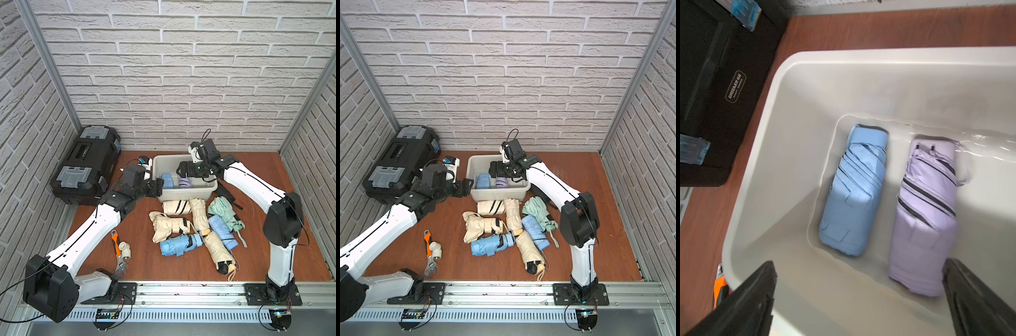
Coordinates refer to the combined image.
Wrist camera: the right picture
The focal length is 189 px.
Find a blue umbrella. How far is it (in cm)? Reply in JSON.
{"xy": [855, 196], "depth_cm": 24.6}
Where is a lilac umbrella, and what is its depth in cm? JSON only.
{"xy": [925, 220], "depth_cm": 20.6}
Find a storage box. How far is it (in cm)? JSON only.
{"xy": [893, 53], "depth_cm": 14.6}
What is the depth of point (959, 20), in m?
0.277
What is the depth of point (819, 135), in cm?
25.0
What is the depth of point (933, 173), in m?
0.218
